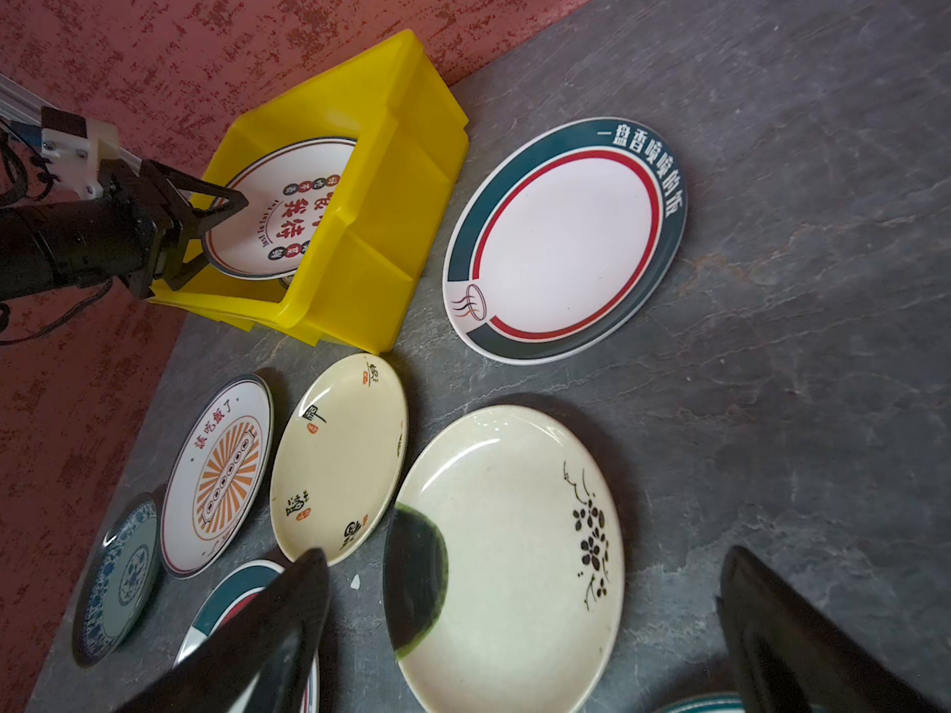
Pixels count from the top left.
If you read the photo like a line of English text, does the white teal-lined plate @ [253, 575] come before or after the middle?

Before

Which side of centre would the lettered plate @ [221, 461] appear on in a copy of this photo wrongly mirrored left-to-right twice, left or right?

Left

